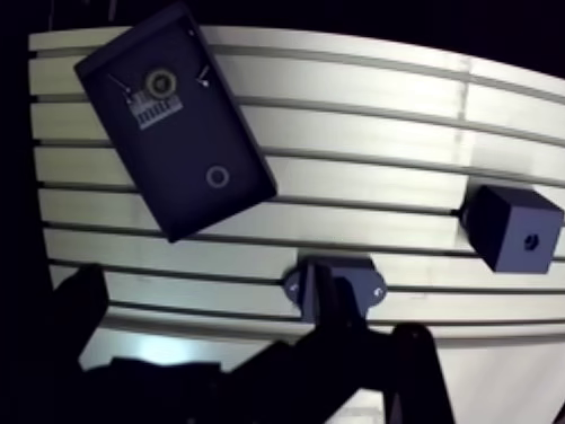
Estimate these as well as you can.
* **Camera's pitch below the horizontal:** 69 degrees
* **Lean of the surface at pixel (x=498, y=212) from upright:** 5 degrees
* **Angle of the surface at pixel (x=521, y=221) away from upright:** 89 degrees
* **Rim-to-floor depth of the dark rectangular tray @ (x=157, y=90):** 24 mm
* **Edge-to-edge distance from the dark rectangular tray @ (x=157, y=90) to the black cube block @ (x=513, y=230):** 209 mm
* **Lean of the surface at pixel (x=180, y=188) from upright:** 88 degrees
